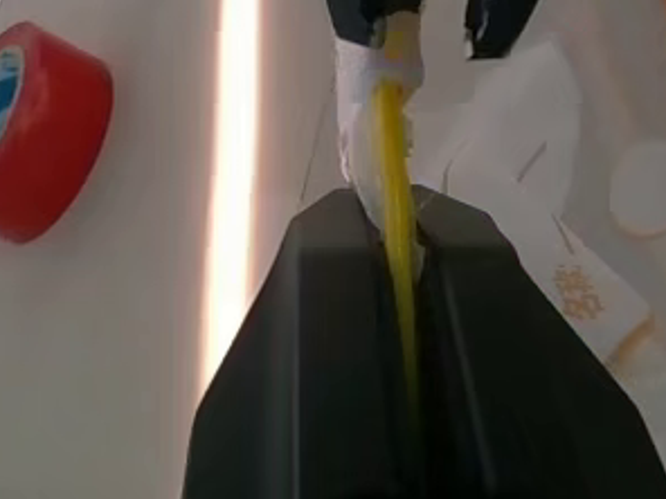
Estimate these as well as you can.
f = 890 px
How much more distant from the viewpoint is pixel column 68, row 210 than pixel column 385, row 257?
37.8 centimetres
How much more distant from the viewpoint is pixel column 248, row 198 than pixel column 491, row 300?
27.5 centimetres
How much more distant from the viewpoint is pixel column 32, row 219 than pixel column 541, row 91?
20.3 centimetres
Give me the direct distance from pixel column 68, row 210 to pixel column 32, row 219.
2.0 centimetres
distance camera pixel column 646, row 367
20.9 centimetres
